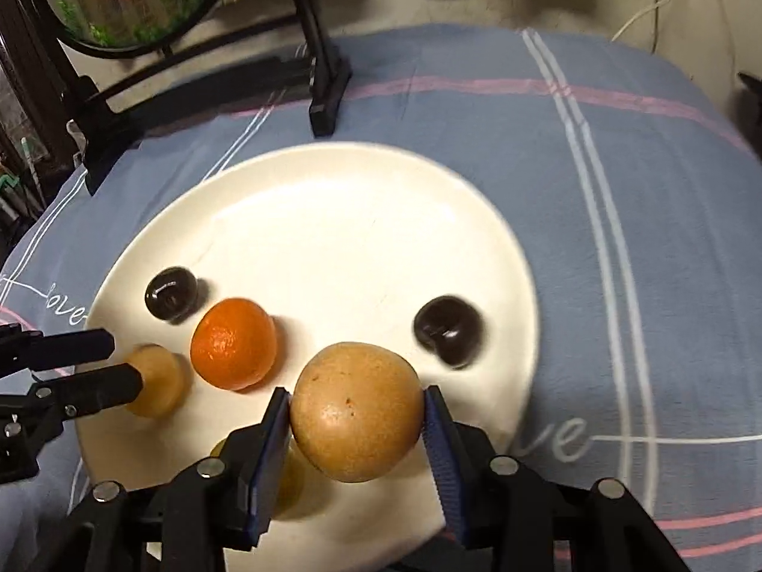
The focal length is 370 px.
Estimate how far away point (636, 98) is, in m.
0.23
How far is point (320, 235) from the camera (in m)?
0.22
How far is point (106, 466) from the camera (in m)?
0.15
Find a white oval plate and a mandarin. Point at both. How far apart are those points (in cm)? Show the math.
White oval plate: at (341, 239), depth ≈ 21.8 cm
Mandarin: at (235, 340), depth ≈ 15.7 cm
Gap across the image ≈ 7.0 cm
Depth gap = 21.8 − 15.7 = 6.1 cm
Distance = √(gap across the image² + depth gap²) = √(7.0² + 6.1²) = 9.3 cm
